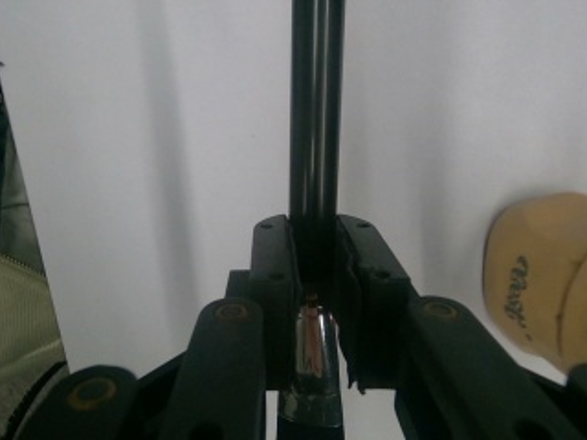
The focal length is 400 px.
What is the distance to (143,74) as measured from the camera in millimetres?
183

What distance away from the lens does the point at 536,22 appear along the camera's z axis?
203 millimetres

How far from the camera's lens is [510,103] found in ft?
0.688

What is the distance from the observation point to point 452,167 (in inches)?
8.37

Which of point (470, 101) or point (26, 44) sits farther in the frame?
point (470, 101)

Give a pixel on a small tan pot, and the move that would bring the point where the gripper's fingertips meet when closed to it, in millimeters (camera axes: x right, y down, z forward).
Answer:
[558,275], offset (107, 17, 58)

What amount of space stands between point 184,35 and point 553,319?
205mm

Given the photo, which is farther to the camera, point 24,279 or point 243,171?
point 24,279

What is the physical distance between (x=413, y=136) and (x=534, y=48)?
0.245 feet

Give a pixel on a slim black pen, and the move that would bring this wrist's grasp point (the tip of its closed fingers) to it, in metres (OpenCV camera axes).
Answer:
(314, 110), offset (0.000, -0.029, -0.030)

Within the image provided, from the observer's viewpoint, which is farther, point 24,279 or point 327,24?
point 24,279

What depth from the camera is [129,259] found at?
19.9 centimetres

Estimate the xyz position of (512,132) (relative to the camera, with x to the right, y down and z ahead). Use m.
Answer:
(0.115, -0.046, 0.213)

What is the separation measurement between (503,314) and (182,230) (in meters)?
0.170

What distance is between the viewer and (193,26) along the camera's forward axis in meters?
0.181

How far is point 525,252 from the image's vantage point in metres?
0.189

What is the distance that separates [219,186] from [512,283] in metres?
0.150

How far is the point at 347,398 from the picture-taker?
0.764 feet

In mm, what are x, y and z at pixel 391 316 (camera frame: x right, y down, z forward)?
(17, 16, 69)
